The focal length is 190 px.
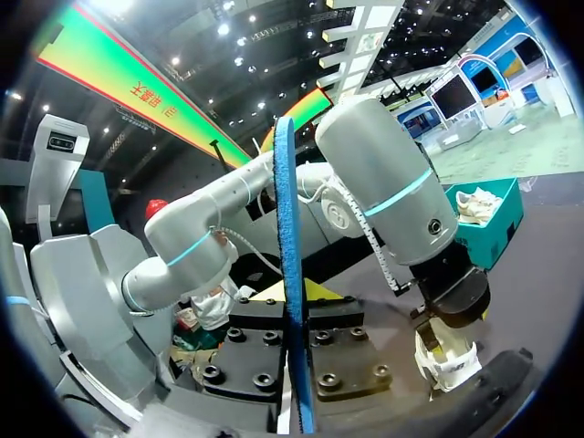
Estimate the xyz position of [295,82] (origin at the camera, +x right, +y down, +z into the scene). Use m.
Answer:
(-0.033, -4.484, 5.749)

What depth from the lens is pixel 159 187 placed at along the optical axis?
5.728m

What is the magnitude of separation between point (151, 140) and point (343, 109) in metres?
6.699

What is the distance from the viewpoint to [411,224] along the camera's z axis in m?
0.161

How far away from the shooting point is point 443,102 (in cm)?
486.1

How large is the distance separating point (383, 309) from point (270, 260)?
91.02 inches

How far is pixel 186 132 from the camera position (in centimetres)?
540.8

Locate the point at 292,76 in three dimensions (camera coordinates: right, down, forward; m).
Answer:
(-0.125, -4.531, 5.420)

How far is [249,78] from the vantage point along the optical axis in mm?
4809

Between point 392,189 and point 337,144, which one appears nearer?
point 392,189

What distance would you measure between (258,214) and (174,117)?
4.589 m

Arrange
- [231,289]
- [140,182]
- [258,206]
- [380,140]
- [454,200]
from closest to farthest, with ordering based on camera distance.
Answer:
1. [380,140]
2. [454,200]
3. [231,289]
4. [258,206]
5. [140,182]

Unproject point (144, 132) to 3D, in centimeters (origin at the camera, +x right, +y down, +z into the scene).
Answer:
(-456.3, -232.8, 414.6)

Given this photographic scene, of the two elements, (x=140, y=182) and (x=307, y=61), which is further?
(x=140, y=182)

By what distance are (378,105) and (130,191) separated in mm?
8132

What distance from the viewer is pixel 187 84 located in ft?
12.552

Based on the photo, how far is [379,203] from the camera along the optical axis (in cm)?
17.1

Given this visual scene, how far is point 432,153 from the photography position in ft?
17.248

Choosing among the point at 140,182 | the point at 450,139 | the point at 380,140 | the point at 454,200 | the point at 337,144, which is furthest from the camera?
the point at 140,182

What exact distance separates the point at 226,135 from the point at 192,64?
3.052 meters

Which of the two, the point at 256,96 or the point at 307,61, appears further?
the point at 256,96

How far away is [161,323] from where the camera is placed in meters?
0.359

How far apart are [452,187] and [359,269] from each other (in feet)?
1.926
